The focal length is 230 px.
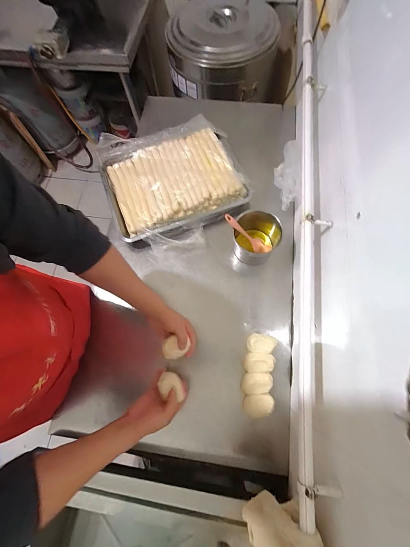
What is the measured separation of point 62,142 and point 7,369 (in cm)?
194.9

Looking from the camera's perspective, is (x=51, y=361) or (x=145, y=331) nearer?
(x=51, y=361)

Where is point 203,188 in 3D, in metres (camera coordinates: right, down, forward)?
(-0.004, -0.262, 0.707)

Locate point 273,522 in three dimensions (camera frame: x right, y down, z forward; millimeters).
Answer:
(104, 376, 346)

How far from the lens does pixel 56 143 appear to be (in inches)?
65.71

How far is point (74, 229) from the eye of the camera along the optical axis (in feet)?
1.278

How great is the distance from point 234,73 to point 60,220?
107.3 cm

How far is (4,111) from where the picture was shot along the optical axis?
1438 mm

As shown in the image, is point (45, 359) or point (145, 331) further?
point (145, 331)

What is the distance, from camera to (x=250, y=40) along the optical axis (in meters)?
0.873

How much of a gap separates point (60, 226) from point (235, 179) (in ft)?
1.671

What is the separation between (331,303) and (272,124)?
2.558ft

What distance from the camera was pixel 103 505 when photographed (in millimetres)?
483

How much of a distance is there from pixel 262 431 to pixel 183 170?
2.520 feet

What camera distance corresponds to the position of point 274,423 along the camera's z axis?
0.574 metres

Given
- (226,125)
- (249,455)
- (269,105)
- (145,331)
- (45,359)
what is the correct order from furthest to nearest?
(226,125)
(269,105)
(145,331)
(249,455)
(45,359)

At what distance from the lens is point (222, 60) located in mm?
937

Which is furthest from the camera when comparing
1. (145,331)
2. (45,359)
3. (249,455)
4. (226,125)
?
(226,125)

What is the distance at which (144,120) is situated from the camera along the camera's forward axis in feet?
3.968

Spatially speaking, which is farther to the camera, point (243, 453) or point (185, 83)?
point (185, 83)

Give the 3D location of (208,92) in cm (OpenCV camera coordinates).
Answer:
(1.6, -82.6, 104.5)

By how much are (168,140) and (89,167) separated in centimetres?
132.7

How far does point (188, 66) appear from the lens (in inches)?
40.16
